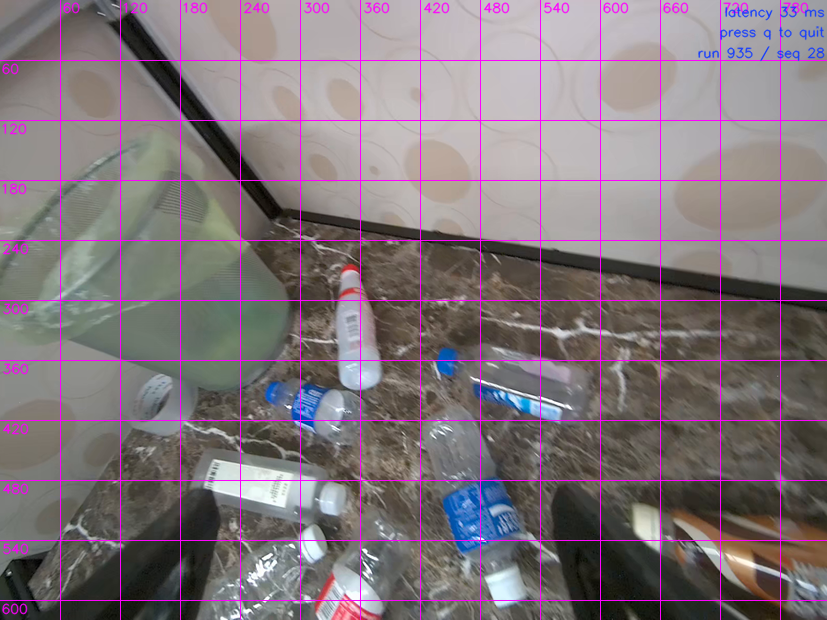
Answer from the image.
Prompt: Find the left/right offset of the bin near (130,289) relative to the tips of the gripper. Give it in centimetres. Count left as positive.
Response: 25.6

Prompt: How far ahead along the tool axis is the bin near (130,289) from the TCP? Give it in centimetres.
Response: 26.5

